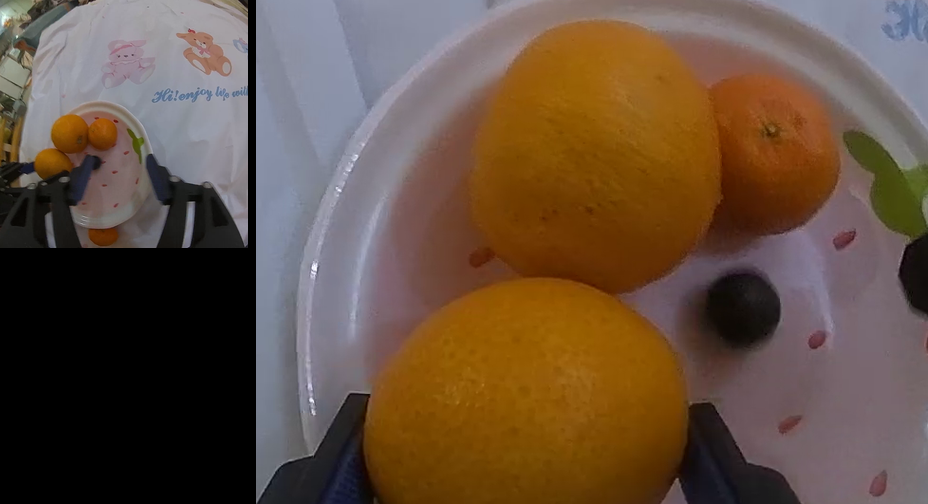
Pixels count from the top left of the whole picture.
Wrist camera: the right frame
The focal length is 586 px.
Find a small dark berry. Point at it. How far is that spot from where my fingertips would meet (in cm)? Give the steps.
Where the fingertips would meet: pixel (527, 415), depth: about 13.1 cm
Small dark berry: pixel (742, 309), depth: about 14.6 cm
Forward = object depth - fingertip depth = 14.6 - 13.1 = 1.5 cm
Right of the fingertips: about 5.6 cm
Down from the fingertips: about -2.3 cm
Straight-line distance = sqrt(forward^2 + right^2 + down^2) = sqrt(1.5^2 + 5.6^2 + (-2.3)^2) = 6.2 cm
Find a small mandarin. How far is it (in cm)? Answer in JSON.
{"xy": [778, 153], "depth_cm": 13.6}
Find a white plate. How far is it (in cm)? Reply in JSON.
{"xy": [336, 262], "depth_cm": 12.6}
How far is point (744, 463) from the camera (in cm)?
9.1
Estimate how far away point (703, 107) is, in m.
0.11
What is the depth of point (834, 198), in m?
0.17
